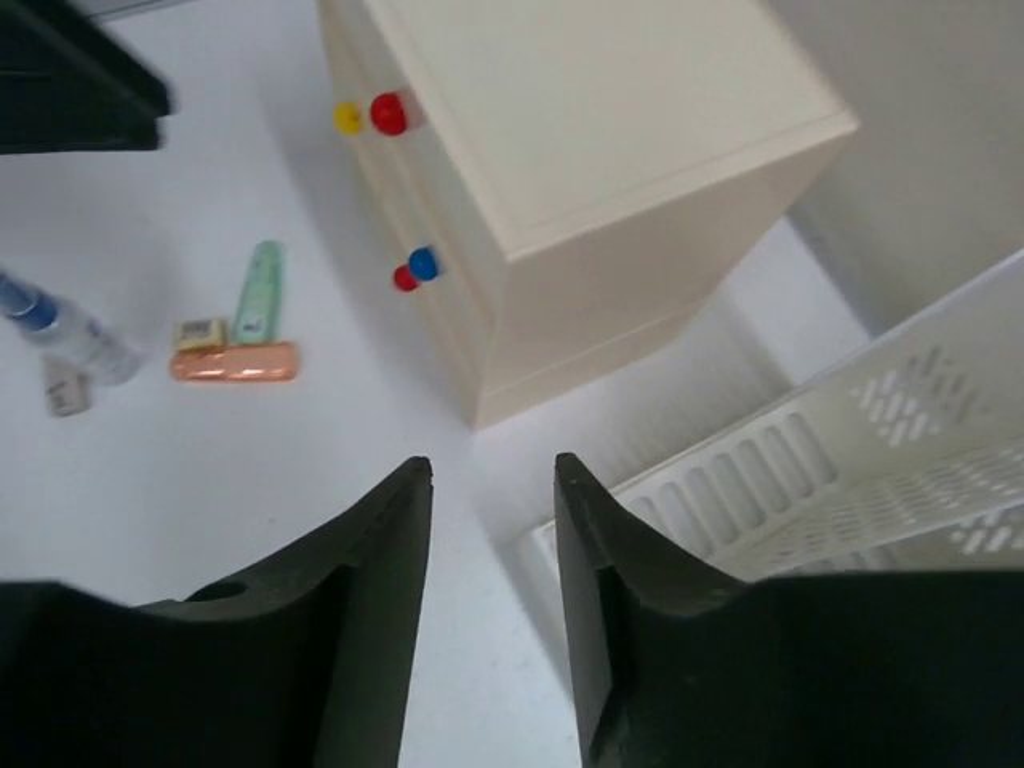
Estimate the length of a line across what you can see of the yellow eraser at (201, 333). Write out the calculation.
Physical size ≈ 3.5 cm
Edges: (175, 337), (226, 331)
Size in pixels = √((226 - 175)² + (337 - 331)²) = 51 px
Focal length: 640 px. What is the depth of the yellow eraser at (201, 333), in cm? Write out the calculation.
Depth = focal length × physical size / size in pixels = 640 × 3.5 / 51 = 43.9 cm
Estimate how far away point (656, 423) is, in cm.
47.3
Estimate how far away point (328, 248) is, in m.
0.488
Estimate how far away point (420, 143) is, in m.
0.278
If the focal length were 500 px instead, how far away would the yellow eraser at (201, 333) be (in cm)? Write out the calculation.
Depth = focal length × physical size / size in pixels = 500 × 3.5 / 51 = 34.3 cm
